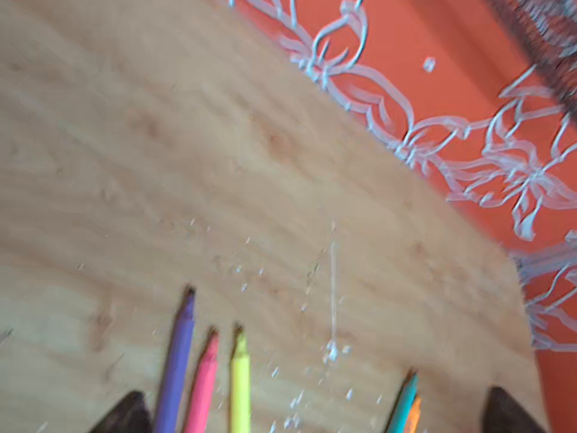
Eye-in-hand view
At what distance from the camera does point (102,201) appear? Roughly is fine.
Around 35 centimeters.
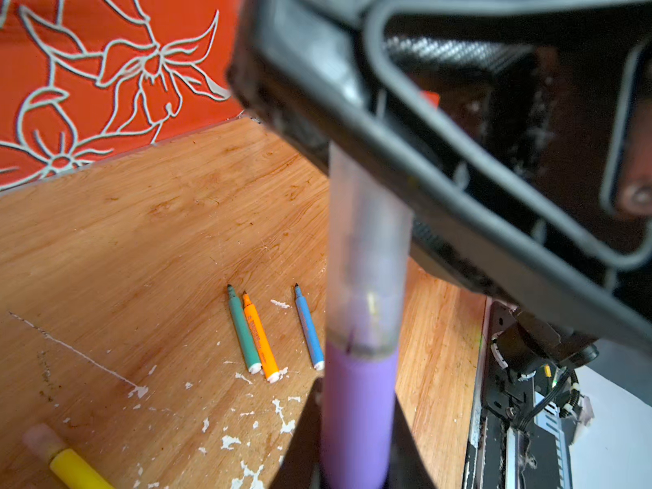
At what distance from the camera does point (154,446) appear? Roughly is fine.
Around 28 centimeters.
